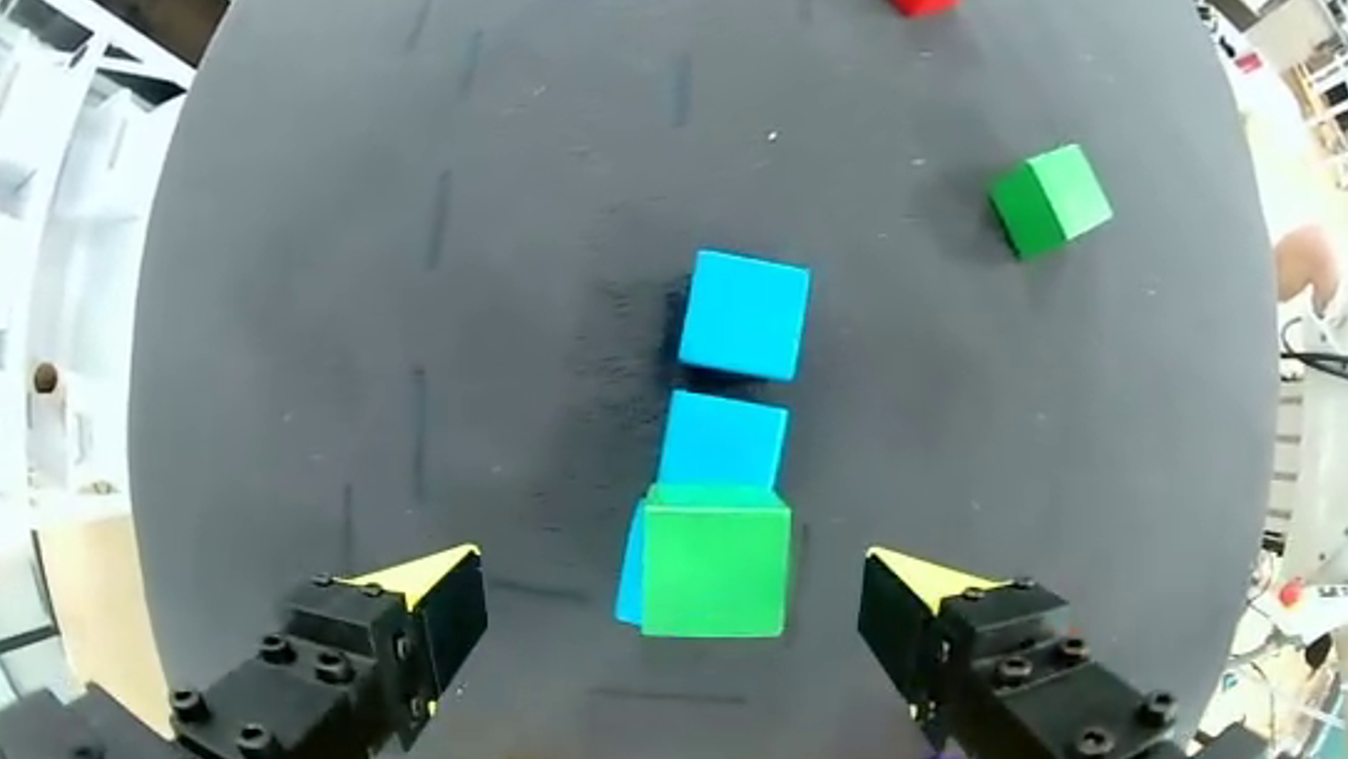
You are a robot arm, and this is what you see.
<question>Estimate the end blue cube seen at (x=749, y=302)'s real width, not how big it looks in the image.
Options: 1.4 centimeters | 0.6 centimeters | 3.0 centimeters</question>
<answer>3.0 centimeters</answer>
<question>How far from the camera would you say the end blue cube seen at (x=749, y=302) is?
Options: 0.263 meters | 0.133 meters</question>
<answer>0.133 meters</answer>
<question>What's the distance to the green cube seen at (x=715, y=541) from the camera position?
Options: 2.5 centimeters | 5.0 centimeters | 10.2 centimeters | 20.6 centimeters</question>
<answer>10.2 centimeters</answer>
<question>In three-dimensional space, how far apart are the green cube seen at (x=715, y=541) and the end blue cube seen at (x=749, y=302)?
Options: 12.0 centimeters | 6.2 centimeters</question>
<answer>6.2 centimeters</answer>
